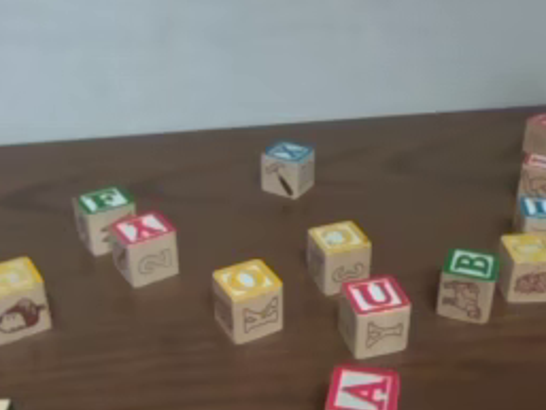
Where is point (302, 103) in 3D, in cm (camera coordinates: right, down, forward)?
(3.0, -9.3, 64.0)

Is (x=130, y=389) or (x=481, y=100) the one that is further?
(x=481, y=100)

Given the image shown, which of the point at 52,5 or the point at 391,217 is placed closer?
the point at 391,217

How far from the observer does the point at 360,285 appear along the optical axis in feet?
1.209

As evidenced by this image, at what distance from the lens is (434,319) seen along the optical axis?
389mm

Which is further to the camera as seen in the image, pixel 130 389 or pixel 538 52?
pixel 538 52

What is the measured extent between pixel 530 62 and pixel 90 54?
413mm

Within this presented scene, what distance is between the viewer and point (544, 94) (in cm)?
69.2

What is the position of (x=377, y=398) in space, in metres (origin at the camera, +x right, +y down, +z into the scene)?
(0.046, 0.084, 0.295)

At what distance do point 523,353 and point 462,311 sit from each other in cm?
4.2

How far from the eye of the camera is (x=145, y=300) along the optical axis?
412 millimetres

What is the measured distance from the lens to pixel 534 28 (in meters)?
0.655

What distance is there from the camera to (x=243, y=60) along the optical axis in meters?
0.611

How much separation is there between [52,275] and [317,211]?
18.1 cm

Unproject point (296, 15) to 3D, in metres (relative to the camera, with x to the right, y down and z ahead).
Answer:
(0.022, -0.163, 0.602)

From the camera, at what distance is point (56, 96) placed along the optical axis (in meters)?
0.593

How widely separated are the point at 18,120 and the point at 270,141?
0.205m

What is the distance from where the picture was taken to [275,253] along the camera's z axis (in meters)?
0.454

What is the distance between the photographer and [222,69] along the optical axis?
610 millimetres

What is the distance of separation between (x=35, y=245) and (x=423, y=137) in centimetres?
33.9

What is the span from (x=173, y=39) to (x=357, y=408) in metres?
0.392

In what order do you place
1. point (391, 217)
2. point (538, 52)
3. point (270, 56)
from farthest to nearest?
point (538, 52)
point (270, 56)
point (391, 217)

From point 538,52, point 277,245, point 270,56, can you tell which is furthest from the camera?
point 538,52
